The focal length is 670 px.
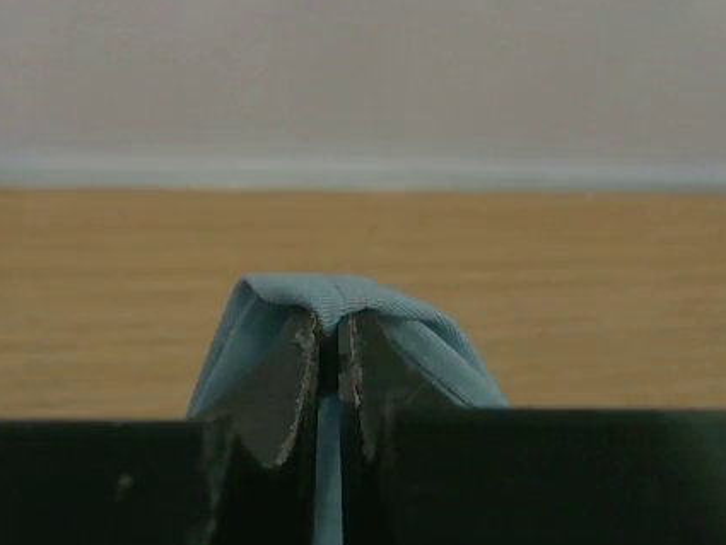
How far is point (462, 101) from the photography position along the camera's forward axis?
651 mm

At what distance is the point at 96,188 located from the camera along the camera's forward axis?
62.7 centimetres

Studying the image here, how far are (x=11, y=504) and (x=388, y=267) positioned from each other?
0.614 metres

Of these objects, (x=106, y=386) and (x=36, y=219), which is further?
(x=36, y=219)

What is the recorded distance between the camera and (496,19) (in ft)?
1.916

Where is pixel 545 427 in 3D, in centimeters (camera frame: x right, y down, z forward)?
(0.9, 0.8, 3.5)

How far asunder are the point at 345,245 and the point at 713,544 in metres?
0.619

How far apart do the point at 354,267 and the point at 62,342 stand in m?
0.260

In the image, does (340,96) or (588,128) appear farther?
(588,128)

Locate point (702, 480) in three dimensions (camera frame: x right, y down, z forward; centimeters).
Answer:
(1.7, 1.0, 3.3)

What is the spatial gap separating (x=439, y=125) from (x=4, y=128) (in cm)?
40.8

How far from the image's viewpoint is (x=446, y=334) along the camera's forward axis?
0.165 meters

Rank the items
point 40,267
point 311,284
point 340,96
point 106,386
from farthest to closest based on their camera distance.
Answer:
point 340,96
point 40,267
point 106,386
point 311,284

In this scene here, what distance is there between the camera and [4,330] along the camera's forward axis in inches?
20.60

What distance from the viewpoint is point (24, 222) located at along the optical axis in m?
0.586

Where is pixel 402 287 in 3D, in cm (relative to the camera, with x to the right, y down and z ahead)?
(3.6, 1.4, 63.3)

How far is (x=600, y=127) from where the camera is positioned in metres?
0.717

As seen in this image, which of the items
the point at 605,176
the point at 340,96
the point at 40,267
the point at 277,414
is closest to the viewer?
the point at 277,414

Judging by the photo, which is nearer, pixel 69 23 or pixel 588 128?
pixel 69 23

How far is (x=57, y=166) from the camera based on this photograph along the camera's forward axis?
2.036 feet

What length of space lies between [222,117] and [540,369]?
14.58 inches

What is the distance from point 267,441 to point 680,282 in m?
0.729

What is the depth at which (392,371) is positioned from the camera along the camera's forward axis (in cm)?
10.3
